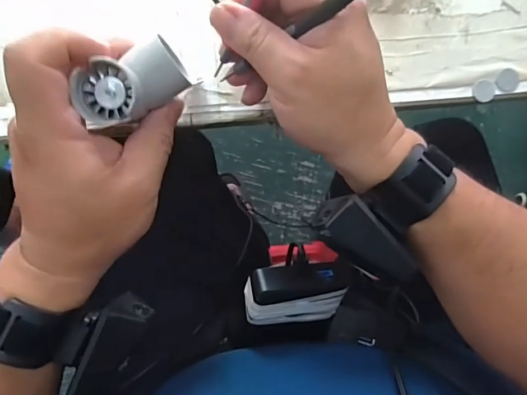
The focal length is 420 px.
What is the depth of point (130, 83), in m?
0.220
